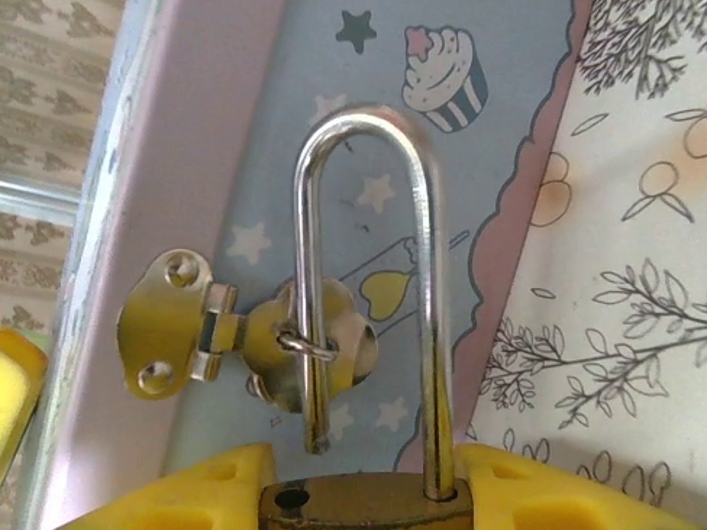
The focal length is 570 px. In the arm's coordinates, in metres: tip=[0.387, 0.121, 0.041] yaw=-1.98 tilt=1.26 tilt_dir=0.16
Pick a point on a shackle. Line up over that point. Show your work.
Shackle: at (377, 122)
Going straight down, the gripper lands at: (364, 475)
Gap right in the image ~ 0.036 m
Gap up in the image ~ 0.041 m
Image right, in the arm's axes = (cos(yaw), sin(yaw)) = (cos(-1.98), sin(-1.98)) = (-0.398, -0.917)
Image up, in the arm's axes = (-sin(yaw), cos(yaw)) = (0.917, -0.398)
Move = gap right * image right + gap up * image up = 0.036 * (-0.398, -0.917) + 0.041 * (0.917, -0.398) = (0.023, -0.049) m
New position = tip + move = (0.387, 0.121) + (0.023, -0.049) = (0.410, 0.072) m
Distance to move = sqrt(0.023**2 + (-0.049)**2) = 0.054 m
Lined up already (within 0.02 m)? 0.054 >= 0.02, so no
